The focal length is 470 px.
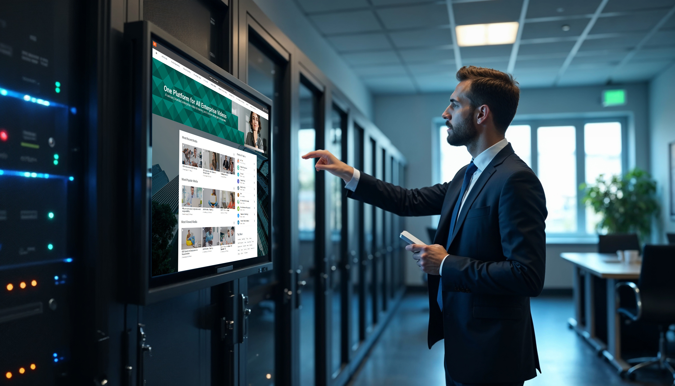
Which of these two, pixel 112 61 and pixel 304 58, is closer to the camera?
pixel 112 61

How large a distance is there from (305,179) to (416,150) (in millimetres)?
5427

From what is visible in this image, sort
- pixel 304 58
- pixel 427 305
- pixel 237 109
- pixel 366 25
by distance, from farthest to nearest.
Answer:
pixel 427 305
pixel 366 25
pixel 304 58
pixel 237 109

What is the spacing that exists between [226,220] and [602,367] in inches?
152

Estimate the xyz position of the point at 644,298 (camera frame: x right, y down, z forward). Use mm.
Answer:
(2351, 811, 3590)

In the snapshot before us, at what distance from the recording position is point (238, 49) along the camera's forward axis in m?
1.76

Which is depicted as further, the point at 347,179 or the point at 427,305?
the point at 427,305

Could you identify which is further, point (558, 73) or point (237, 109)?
point (558, 73)

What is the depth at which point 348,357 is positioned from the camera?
3.58 metres

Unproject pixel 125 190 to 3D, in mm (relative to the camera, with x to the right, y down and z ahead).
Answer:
(-500, -6, 1103)

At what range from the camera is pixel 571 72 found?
6703 millimetres

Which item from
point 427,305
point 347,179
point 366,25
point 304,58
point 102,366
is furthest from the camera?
point 427,305

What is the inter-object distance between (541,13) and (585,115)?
12.5 ft

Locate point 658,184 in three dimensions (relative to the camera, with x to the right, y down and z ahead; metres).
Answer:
(4.72, -0.12, 6.88)

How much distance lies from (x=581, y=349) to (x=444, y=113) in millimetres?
3786

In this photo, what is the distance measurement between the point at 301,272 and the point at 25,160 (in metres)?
1.87

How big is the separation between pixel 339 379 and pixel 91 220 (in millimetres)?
2608

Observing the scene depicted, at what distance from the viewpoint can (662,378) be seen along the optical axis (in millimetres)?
3652

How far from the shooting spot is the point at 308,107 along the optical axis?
280 cm

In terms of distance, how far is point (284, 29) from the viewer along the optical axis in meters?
4.03

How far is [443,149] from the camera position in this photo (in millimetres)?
8281

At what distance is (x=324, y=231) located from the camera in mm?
2881

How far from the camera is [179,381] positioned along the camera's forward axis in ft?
4.65
